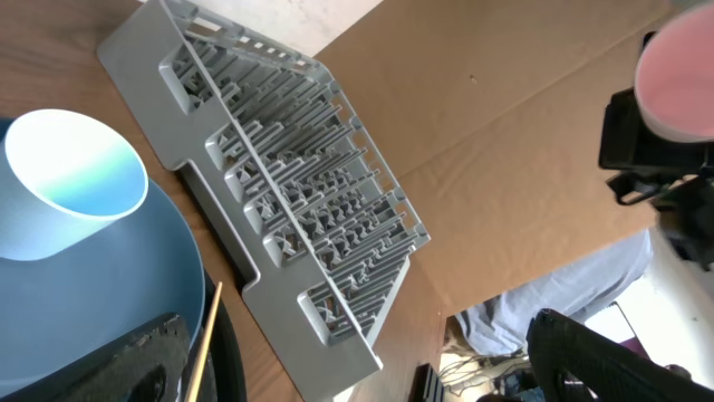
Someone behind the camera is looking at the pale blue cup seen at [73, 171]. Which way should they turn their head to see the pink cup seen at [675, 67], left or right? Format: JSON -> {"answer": "right"}
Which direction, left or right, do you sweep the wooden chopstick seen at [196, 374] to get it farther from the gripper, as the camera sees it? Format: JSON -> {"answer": "left"}
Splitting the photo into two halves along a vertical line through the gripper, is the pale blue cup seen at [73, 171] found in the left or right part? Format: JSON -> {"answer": "left"}
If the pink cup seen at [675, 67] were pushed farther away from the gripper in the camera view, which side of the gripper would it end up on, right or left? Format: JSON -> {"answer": "right"}
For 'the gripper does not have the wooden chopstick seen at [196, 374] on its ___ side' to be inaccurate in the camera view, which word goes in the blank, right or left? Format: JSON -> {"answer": "left"}
